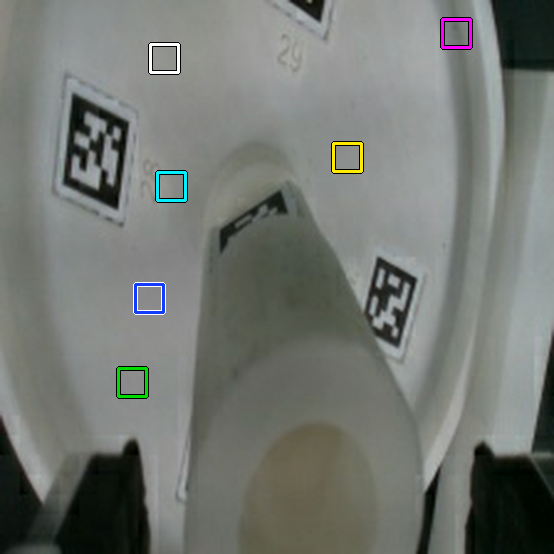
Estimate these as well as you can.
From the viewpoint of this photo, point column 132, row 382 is 16 centimeters away.
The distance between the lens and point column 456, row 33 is 16 centimeters.
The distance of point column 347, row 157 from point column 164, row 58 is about 7 centimeters.
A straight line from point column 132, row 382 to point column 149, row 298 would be 2 centimeters long.
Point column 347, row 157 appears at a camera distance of 16 centimeters.
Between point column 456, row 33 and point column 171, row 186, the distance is 12 centimeters.
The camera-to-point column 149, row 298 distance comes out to 16 centimeters.
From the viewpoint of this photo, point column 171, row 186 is 15 centimeters away.
